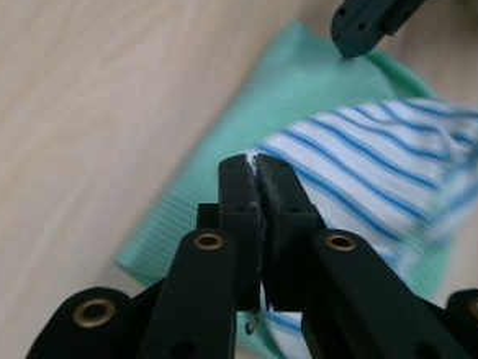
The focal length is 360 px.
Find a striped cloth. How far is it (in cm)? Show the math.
Position in the image: (393, 159)
Opposite edges: (341, 109), (464, 220)
Span in the image = √((464 − 341)² + (220 − 109)²) = 166 px
True span ≈ 8.3 cm
Distance from the camera = focal length × true span / span in the image = 360 × 8.3 / 166 = 18.0 cm
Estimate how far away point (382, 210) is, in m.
0.172
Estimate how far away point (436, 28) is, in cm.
24.1
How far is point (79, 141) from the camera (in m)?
0.187
